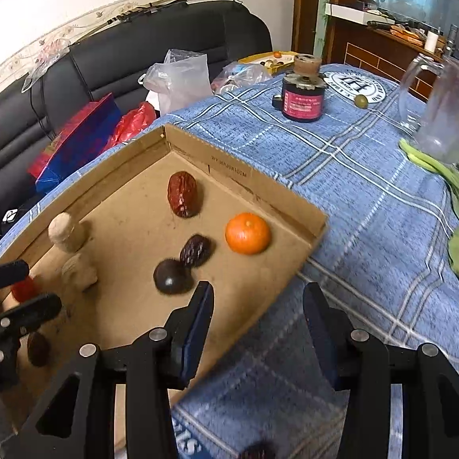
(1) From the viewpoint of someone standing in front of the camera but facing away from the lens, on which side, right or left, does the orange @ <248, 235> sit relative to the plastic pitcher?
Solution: Left
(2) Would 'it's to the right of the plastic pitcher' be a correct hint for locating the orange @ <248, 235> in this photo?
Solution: No
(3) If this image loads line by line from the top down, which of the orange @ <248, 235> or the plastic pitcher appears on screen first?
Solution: The plastic pitcher
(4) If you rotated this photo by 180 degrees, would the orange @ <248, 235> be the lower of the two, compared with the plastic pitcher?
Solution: No
